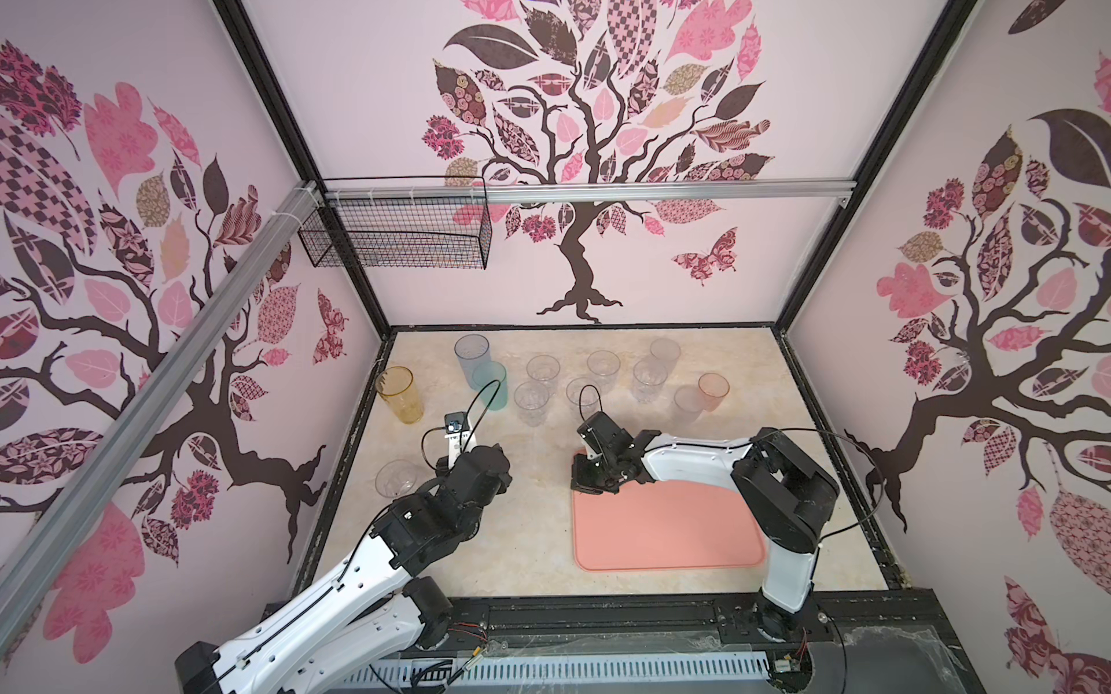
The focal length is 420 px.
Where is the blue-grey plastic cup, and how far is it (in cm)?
(472, 351), 104.3 cm
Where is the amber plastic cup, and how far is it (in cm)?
(400, 391), 92.1 cm
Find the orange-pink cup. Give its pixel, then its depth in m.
(714, 387), 1.006 m
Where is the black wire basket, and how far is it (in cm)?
(455, 233), 81.6 cm
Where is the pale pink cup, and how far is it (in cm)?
(688, 399), 98.8 cm
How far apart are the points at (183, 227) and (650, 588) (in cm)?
97.3
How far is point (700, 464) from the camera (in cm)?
57.7
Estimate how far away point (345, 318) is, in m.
1.06
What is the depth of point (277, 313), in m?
0.82
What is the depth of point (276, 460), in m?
0.82
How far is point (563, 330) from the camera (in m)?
1.23
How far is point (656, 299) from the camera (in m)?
1.24
